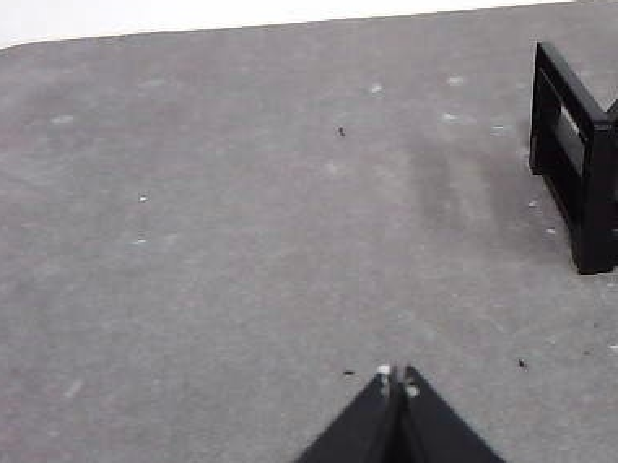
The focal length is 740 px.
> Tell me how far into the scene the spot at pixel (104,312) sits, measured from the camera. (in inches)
14.5 inches, roughly.
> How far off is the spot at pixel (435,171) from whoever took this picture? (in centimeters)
About 45.9 centimeters.
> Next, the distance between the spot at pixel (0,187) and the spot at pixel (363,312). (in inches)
roughly 10.9 inches
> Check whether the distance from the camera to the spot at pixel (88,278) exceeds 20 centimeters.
yes
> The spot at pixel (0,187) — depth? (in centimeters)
Maybe 49.9 centimeters.
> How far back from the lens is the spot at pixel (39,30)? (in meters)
It's roughly 0.781 meters from the lens.
